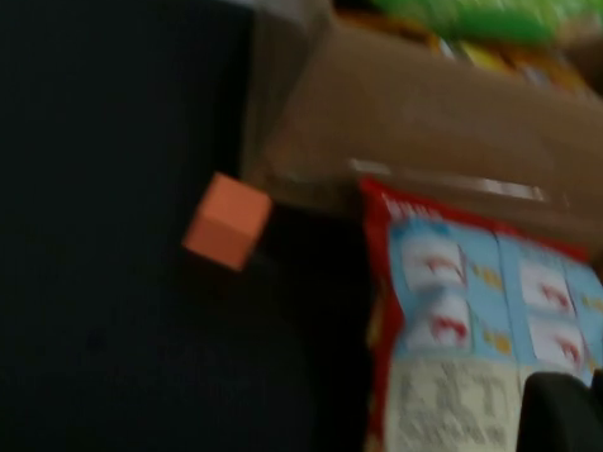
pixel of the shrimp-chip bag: (454, 352)
